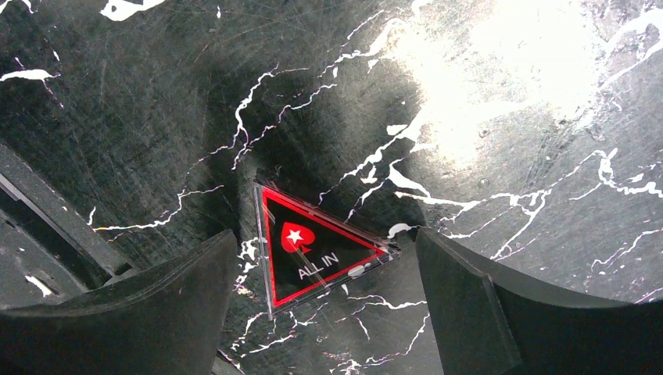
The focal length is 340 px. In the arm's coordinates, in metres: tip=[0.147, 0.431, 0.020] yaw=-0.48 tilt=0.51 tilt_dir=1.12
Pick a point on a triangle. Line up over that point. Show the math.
Triangle: pixel (320, 253)
Where the gripper would land: (327, 234)
Error right in the picture ≈ -0.003 m
Error up in the picture ≈ -0.009 m
Picture right, in the arm's axes = (cos(yaw), sin(yaw)) = (cos(-0.48), sin(-0.48)) = (0.887, -0.462)
Picture up, in the arm's axes = (-sin(yaw), cos(yaw)) = (0.462, 0.887)
Move = error right × picture right + error up × picture up = -0.003 × (0.887, -0.462) + (-0.009) × (0.462, 0.887) = (-0.007, -0.007) m
Goal = tip + move = (0.147, 0.431) + (-0.007, -0.007) = (0.140, 0.424) m
Distance to move = √((-0.007)² + (-0.007)²) = 0.010 m
Already lined up (within 0.02 m)? 0.010 < 0.02, so yes
